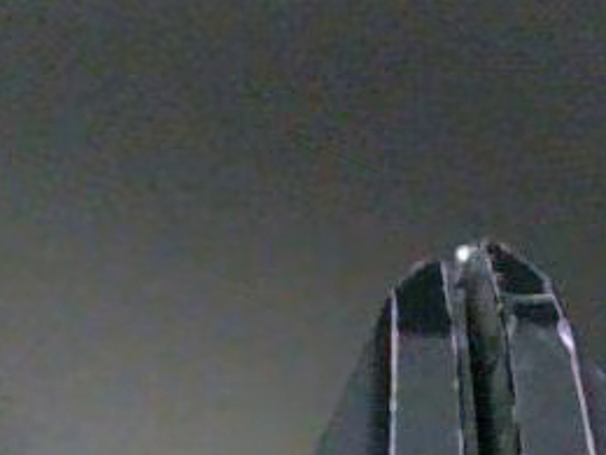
Question: How far does the camera sit from the spot at pixel (541,428)?
A) 7.6 cm
B) 5.1 cm
C) 3.4 cm
D) 2.3 cm
Answer: A)

Question: Quick sanity check: the spot at pixel (369,404) more than 4 cm out from the camera?
A) No
B) Yes
Answer: B)

Question: How far is the spot at pixel (430,327) from the spot at pixel (350,423)? Give it in centimetres.
Answer: 1.2 cm.

Question: distance from the spot at pixel (488,253) to the spot at pixel (420,323)?
A) 1.5 cm
B) 2.7 cm
Answer: A)

Question: I'd like the distance from the camera to the spot at pixel (488,253).
A) 20.8 cm
B) 9.9 cm
Answer: B)

Question: So how far is the spot at pixel (369,404) from the spot at pixel (541,428)?
A) 2.5 cm
B) 1.5 cm
Answer: B)

Question: How far does the spot at pixel (420,323) lie from the point of view of this shot?
A) 14.5 cm
B) 5.4 cm
C) 8.9 cm
D) 23.7 cm
Answer: C)

